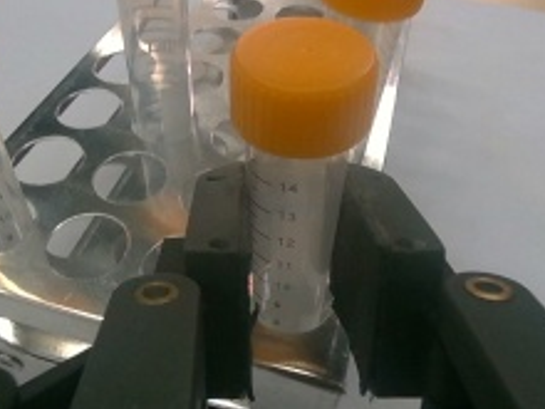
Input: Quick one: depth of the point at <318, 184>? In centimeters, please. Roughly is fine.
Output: Around 7 cm
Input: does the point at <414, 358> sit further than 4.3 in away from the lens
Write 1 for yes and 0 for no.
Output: 0
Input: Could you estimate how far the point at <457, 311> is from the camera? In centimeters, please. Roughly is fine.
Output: Around 7 cm
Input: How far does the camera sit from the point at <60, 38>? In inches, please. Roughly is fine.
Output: Around 12 in
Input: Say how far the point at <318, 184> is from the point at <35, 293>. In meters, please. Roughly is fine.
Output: Around 0.07 m
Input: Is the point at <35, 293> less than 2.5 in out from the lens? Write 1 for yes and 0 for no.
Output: 0
